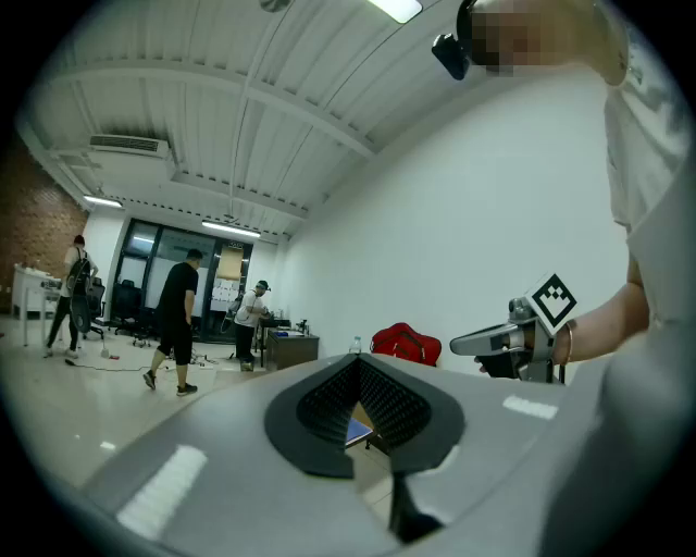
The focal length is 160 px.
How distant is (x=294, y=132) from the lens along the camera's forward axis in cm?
141.5

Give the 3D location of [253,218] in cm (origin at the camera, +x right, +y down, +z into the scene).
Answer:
(-210.8, -128.3, 314.4)

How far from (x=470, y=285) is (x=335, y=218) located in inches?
66.98

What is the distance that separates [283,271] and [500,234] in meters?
3.765

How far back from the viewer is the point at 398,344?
773mm

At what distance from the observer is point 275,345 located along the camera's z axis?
1669mm

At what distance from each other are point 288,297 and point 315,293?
45.60 inches

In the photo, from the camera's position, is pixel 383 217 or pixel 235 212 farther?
pixel 235 212

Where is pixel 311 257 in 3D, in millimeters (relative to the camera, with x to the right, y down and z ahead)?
(-592, -298, 2394)

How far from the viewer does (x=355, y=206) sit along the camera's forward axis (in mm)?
1691

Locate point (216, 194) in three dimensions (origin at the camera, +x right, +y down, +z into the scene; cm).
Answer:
(-215.7, -133.7, 203.7)

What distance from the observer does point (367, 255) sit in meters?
1.412

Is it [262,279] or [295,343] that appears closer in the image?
[295,343]

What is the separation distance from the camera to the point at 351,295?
1489 millimetres

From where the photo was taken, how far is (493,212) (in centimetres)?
66.0

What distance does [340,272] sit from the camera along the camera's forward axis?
1.690m

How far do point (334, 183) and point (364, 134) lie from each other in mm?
890

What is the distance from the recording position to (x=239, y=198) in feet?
7.303

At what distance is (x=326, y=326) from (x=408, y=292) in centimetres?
106.5

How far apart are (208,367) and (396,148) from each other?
362.6 cm

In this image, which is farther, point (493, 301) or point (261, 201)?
point (261, 201)

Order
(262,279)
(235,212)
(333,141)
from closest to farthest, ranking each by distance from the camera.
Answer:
1. (333,141)
2. (235,212)
3. (262,279)

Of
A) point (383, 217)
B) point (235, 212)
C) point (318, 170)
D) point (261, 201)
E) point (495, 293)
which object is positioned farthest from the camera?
point (235, 212)
